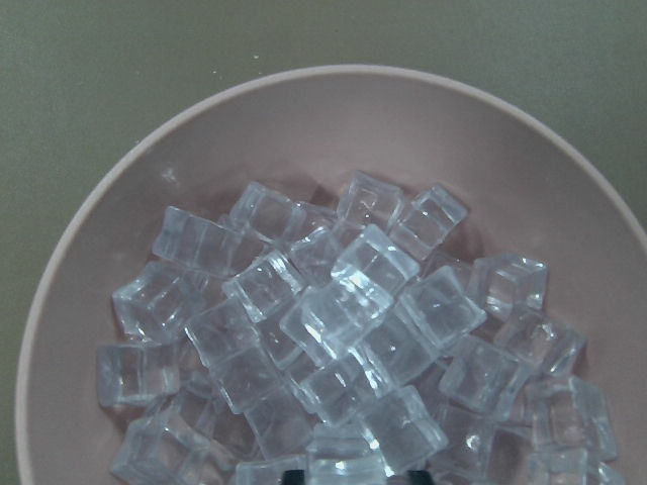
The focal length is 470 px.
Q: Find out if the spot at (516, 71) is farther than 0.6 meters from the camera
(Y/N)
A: N
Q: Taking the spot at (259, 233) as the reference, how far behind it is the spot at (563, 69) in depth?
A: 0.080 meters
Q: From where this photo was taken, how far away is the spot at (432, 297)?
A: 0.173 meters
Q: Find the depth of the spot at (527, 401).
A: 0.172 meters
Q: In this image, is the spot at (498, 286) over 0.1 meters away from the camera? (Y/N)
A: Y
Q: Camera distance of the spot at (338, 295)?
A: 0.169 meters
